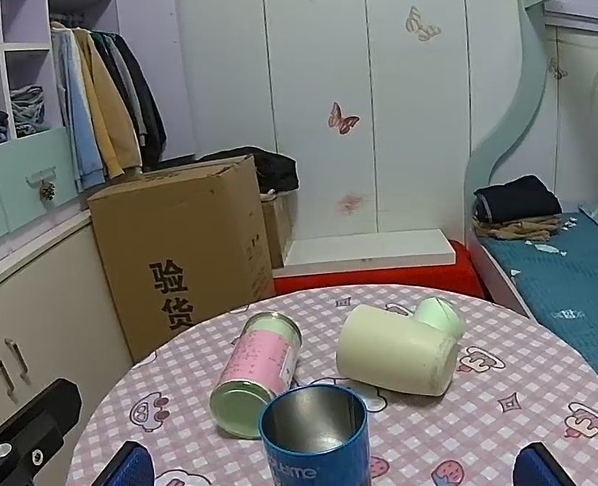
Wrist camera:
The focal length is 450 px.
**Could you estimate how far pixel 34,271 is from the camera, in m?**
0.98 m

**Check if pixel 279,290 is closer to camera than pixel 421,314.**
No

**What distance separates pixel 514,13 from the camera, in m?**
1.50 m

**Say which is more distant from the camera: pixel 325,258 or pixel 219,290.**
Pixel 325,258

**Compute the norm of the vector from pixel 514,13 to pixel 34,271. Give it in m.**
1.88 m

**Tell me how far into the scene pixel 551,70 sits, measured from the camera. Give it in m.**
1.54 m

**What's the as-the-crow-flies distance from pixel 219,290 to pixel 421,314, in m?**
0.86 m

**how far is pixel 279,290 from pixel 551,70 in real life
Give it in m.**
1.42 m

